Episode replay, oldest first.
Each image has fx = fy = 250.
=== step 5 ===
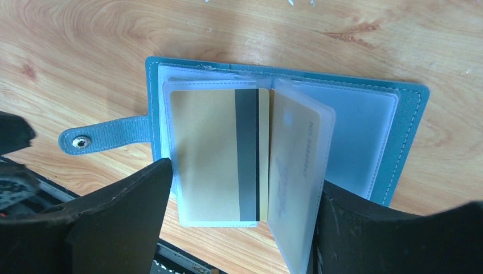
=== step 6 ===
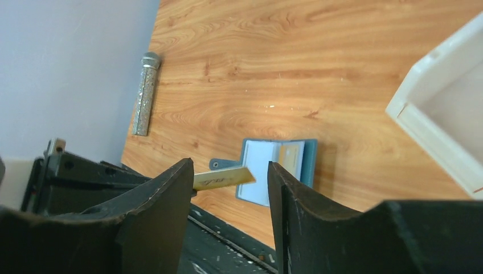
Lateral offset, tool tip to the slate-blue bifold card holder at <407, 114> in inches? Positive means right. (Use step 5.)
+3.5
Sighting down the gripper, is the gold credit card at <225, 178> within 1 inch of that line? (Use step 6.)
no
